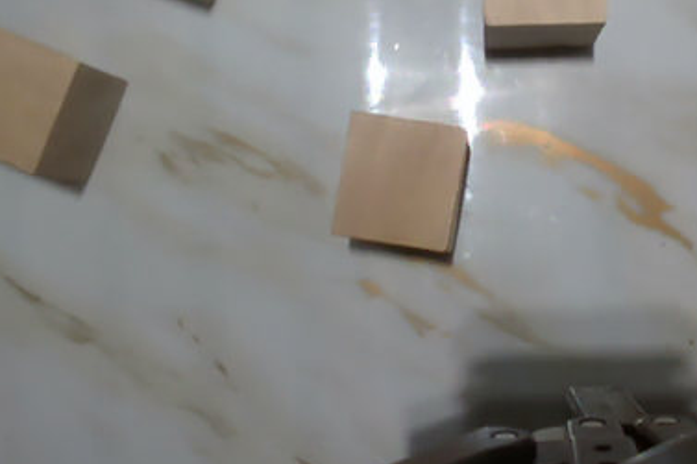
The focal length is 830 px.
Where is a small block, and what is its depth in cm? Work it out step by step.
Location: (403, 165)
Opposite edges: (391, 245), (411, 121)
Span in the image = √((411 - 391)² + (245 - 121)²) = 126 px
Physical span ≈ 5.0 cm
Depth = focal length × physical span / span in the image = 830 × 5.0 / 126 = 32.9 cm
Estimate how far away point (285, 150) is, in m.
0.379
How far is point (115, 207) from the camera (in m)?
0.380
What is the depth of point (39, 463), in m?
0.380
